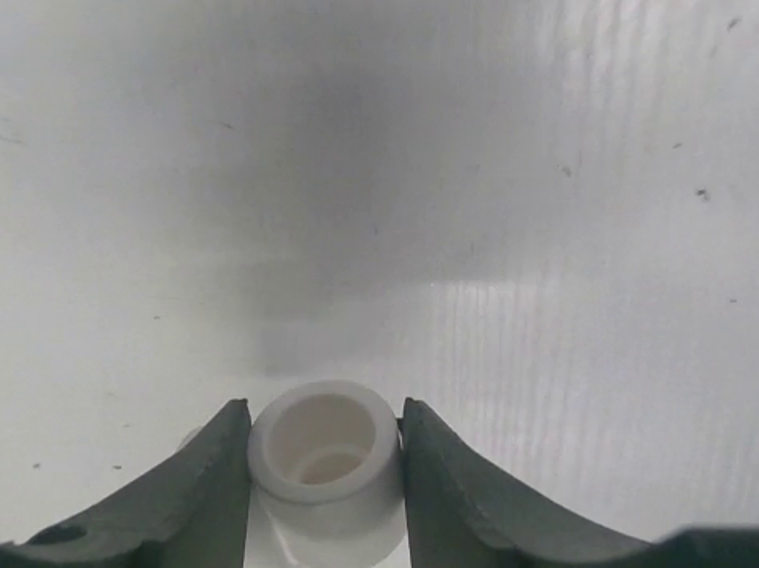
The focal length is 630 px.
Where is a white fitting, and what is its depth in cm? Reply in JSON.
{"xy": [324, 444], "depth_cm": 14.3}
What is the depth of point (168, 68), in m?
0.16
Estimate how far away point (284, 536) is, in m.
0.13
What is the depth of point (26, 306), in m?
0.21
